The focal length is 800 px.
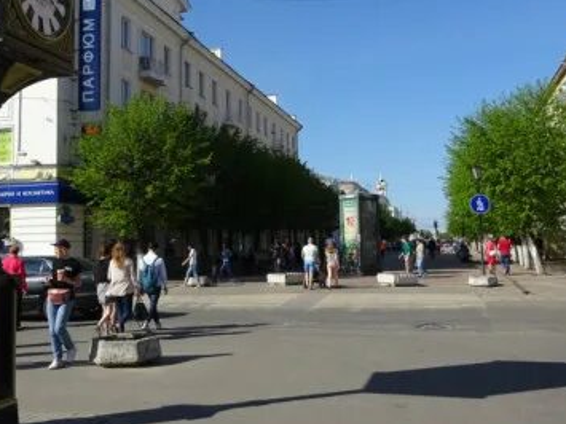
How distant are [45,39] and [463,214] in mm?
45457

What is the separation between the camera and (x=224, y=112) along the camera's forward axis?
56968 mm

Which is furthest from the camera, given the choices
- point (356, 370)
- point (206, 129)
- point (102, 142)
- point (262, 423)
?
point (206, 129)

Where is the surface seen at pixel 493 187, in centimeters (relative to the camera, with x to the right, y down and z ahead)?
(918, -110, 3513)

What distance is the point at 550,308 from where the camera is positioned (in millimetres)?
19330

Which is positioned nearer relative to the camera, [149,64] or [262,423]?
[262,423]

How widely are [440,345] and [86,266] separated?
11026mm

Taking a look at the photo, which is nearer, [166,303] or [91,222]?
[166,303]

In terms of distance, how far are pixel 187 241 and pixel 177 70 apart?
10199mm

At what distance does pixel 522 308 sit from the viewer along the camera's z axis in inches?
766

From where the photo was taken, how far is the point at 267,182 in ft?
145

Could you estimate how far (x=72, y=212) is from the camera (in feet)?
114

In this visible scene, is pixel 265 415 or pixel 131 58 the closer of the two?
pixel 265 415

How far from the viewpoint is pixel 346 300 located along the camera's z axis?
22.7 m

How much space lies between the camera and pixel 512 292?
2493 centimetres

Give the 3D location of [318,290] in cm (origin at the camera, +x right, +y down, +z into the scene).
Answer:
(118, 266, 2723)

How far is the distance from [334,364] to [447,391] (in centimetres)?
227

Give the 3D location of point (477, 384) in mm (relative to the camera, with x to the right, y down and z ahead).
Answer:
(2163, 1921, 9082)

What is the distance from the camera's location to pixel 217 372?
33.5ft

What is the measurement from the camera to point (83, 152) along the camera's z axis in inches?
1282

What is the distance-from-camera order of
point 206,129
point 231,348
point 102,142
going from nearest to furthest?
point 231,348 → point 102,142 → point 206,129

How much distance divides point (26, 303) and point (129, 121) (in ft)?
47.3

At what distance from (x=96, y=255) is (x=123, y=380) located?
94.0ft
